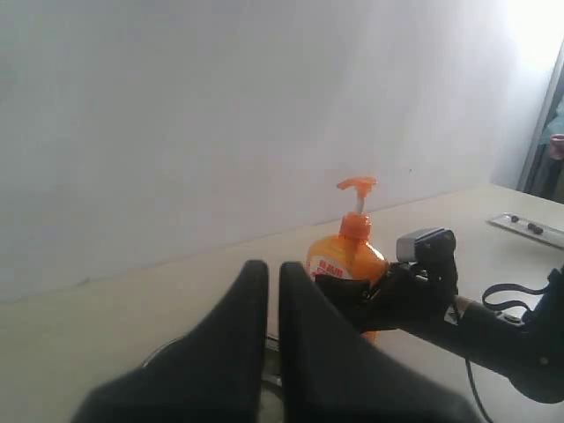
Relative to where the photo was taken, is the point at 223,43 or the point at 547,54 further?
the point at 547,54

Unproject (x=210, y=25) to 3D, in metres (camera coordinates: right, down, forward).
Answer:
(-0.114, -0.271, 0.712)

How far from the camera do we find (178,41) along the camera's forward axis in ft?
2.249

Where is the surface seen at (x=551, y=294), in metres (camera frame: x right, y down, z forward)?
(0.236, 0.089, 0.381)

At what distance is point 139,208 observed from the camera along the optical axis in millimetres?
758

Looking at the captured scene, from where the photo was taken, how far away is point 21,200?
619 mm

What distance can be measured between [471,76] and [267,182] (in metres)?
0.875

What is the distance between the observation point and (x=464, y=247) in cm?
117.9

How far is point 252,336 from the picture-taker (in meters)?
0.077

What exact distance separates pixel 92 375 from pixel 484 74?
4.794ft

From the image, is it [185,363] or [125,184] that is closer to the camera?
[185,363]

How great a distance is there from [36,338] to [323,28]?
0.742m

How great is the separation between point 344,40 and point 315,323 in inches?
37.07

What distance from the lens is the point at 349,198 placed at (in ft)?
4.008

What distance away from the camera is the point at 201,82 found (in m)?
0.742

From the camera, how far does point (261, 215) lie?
99.2cm
